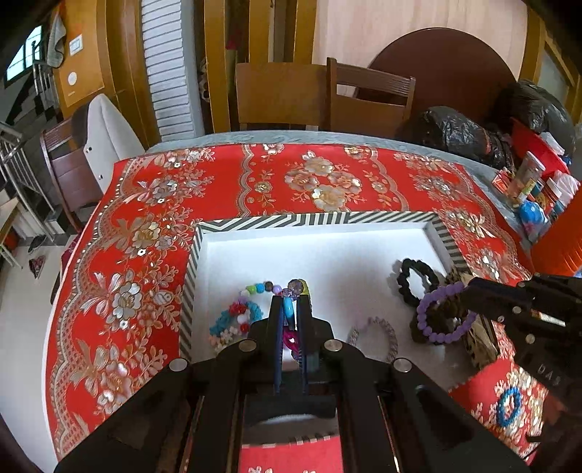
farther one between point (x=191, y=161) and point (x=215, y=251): point (x=191, y=161)
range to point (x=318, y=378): 6.2 cm
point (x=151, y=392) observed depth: 4.4 cm
